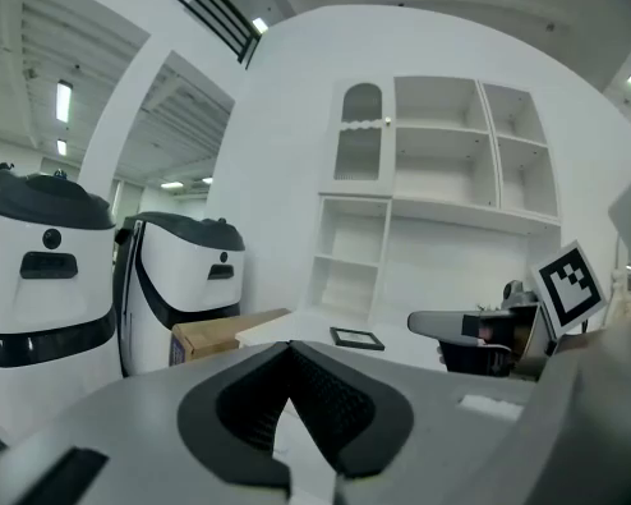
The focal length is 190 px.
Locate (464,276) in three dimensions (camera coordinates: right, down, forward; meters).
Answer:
(0.681, 0.115, 0.785)

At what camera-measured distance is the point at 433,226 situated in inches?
33.66

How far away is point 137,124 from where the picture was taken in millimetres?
1976

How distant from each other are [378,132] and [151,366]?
1400 mm

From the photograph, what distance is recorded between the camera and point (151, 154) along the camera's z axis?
307.2 centimetres

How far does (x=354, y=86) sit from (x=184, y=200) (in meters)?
5.358

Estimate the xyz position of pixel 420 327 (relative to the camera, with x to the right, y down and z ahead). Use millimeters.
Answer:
(110, 78, 184)

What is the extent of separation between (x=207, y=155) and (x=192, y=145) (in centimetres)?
41.3

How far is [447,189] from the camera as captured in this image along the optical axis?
0.832 metres

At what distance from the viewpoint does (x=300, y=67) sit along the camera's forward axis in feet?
4.063

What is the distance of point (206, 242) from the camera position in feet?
2.450

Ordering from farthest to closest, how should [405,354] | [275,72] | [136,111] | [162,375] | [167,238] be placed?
[275,72] → [136,111] → [167,238] → [405,354] → [162,375]

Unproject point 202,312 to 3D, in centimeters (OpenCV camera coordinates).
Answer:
(-49.9, 27.7, 75.7)

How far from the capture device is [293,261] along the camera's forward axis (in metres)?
1.109

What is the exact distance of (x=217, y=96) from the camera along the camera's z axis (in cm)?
142.4

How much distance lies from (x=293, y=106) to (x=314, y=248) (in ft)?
3.819

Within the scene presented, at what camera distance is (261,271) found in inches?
46.78

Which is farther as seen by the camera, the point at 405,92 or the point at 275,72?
the point at 275,72

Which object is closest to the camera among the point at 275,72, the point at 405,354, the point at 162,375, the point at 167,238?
the point at 162,375

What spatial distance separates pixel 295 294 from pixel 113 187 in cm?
669.9

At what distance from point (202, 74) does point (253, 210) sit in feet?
4.528

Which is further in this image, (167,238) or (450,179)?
(450,179)

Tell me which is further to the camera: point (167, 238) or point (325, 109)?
point (325, 109)
